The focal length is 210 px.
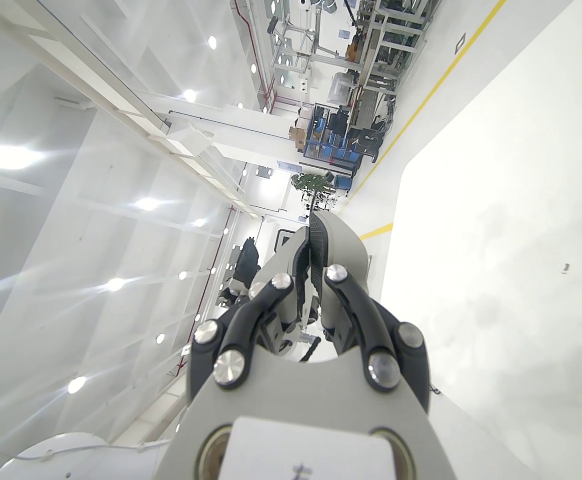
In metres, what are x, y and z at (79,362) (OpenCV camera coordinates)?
(-4.282, 2.585, 3.757)

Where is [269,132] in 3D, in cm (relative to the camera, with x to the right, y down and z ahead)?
(-90.4, -213.3, 465.3)

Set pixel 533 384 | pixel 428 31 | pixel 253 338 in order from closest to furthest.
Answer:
1. pixel 253 338
2. pixel 533 384
3. pixel 428 31

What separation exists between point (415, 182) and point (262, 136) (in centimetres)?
468.3

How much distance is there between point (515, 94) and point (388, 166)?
2.887 meters

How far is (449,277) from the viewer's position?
383 millimetres

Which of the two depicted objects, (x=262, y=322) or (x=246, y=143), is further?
(x=246, y=143)

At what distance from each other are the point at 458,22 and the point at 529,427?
3126 mm

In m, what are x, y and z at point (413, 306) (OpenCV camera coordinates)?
(0.243, 0.191, 0.469)

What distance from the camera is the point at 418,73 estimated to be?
270.0cm

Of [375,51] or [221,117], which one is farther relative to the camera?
[221,117]

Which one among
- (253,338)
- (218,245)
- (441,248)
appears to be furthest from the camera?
(218,245)

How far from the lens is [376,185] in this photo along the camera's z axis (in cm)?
331.3

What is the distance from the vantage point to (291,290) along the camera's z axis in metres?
0.083

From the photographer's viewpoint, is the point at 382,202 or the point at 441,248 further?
the point at 382,202

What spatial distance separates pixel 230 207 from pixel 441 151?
771.1cm

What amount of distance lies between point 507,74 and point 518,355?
471mm

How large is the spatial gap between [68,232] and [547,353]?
17.100 feet

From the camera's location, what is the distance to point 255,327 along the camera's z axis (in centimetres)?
7.1

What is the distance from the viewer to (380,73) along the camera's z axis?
3445 millimetres

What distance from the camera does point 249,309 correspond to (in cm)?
7.5

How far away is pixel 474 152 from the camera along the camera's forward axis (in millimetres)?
406

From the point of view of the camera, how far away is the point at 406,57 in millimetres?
3209
